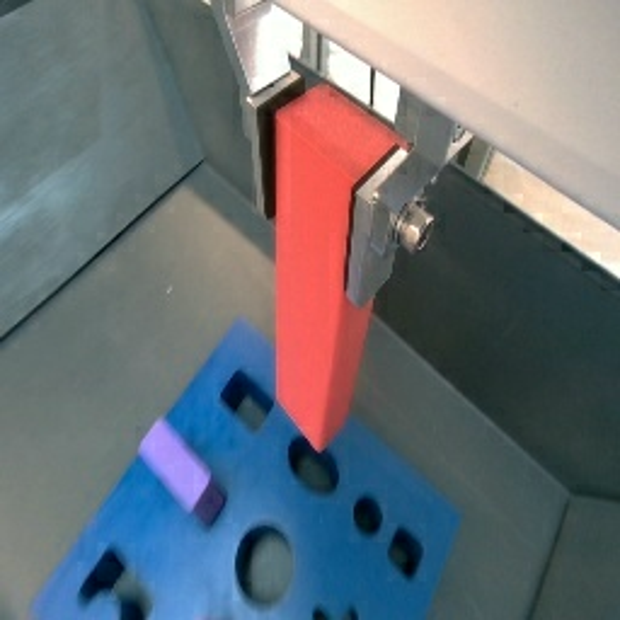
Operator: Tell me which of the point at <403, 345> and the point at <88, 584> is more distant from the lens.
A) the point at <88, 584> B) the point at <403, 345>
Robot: B
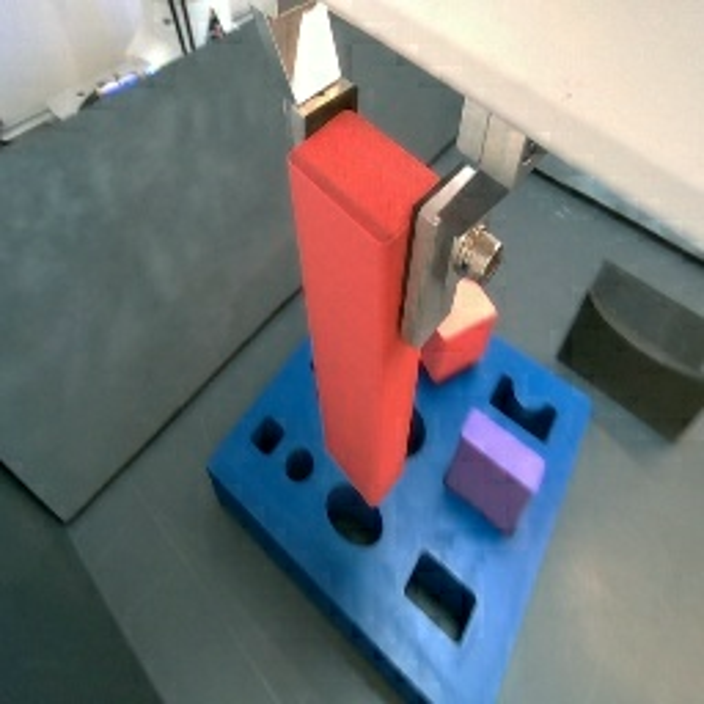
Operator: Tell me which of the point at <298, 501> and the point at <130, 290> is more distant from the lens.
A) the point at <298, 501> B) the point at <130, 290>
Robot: B
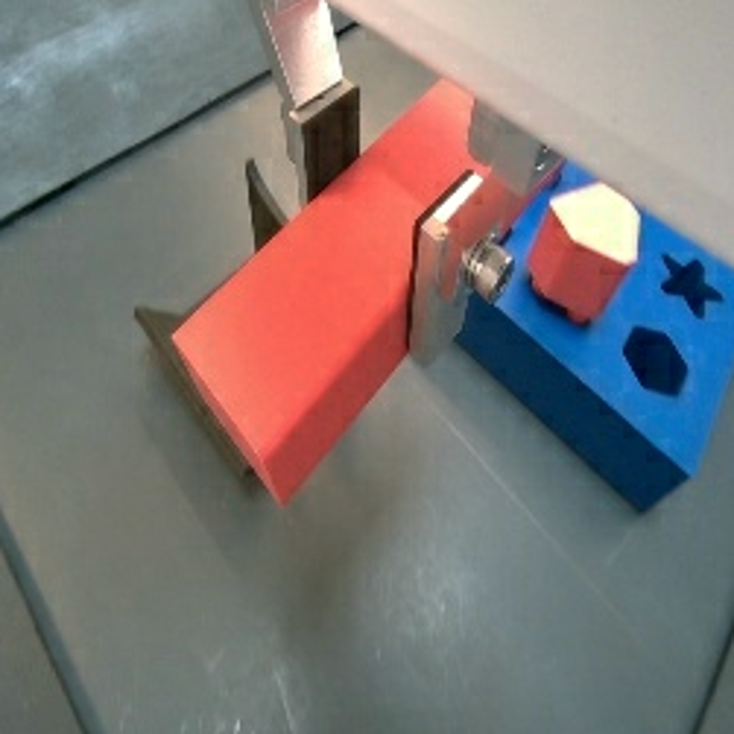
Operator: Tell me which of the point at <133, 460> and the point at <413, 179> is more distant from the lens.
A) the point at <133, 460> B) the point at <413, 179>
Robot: A
